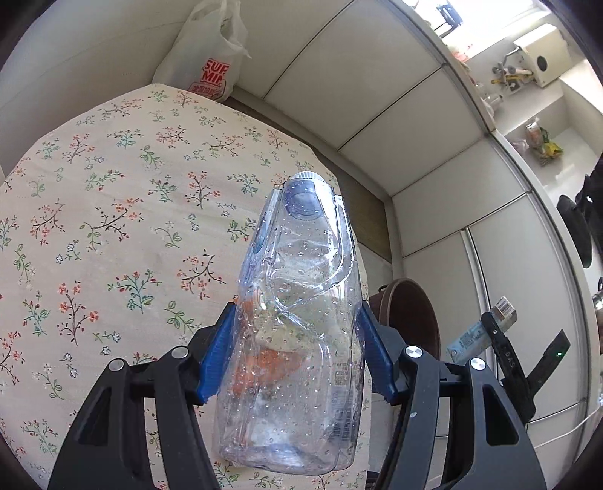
I want to know how far the white plastic bag is from the camera. Measure in inches. Reply in plain English. Answer: The distance between the lens and the white plastic bag is 19.5 in.
floral table visible? Answer: Yep.
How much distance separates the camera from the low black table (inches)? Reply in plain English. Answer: I don't see a low black table.
Point to the bin. Answer: (411, 320)
